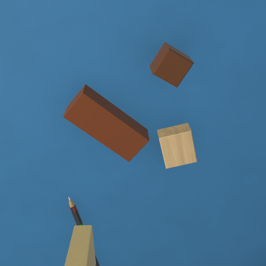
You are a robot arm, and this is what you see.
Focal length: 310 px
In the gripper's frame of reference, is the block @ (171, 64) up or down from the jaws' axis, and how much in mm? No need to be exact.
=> Up 18 mm.
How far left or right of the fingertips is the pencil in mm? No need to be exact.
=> Left 78 mm.
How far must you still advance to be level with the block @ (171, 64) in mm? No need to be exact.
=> 168 mm.
